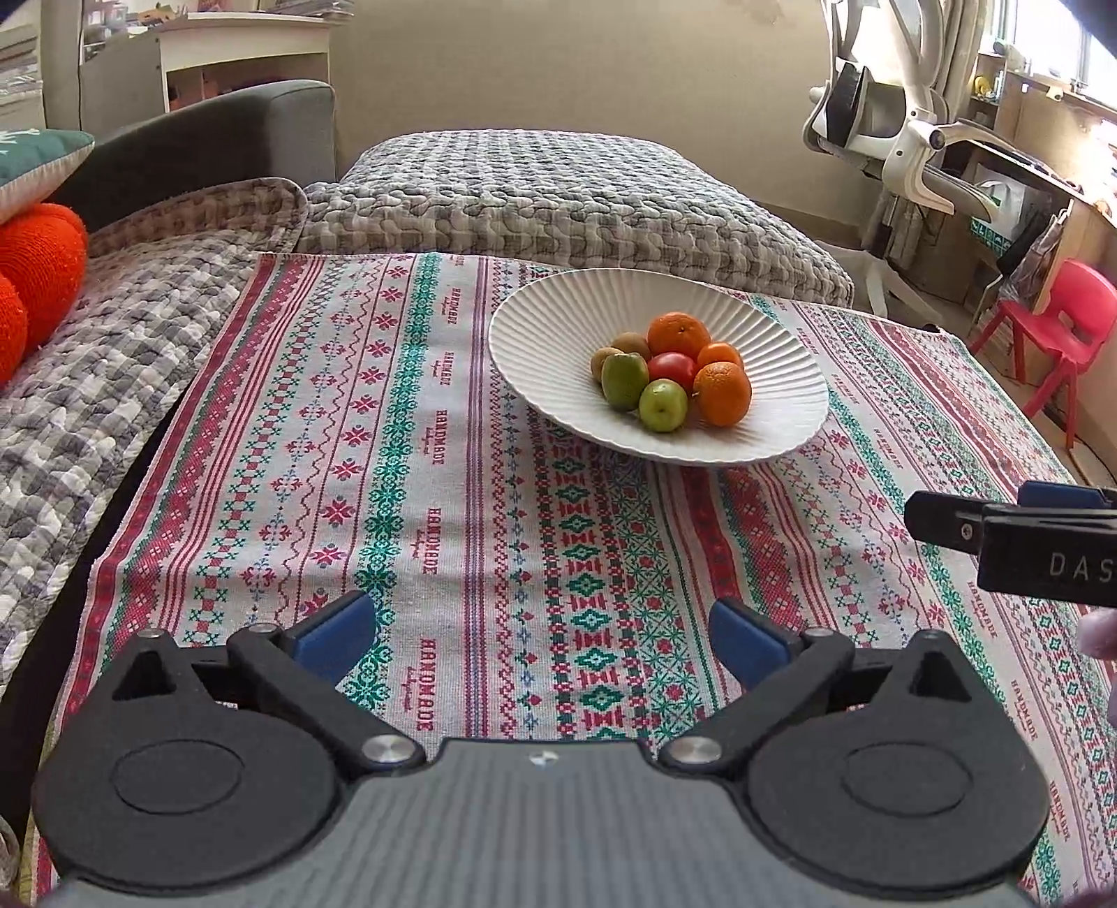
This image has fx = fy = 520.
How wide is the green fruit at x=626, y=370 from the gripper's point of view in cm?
2.6 cm
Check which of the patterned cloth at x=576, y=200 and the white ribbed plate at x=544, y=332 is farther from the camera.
the patterned cloth
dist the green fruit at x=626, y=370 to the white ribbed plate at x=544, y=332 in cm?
7.0 cm
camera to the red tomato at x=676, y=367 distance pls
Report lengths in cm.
28.9 cm
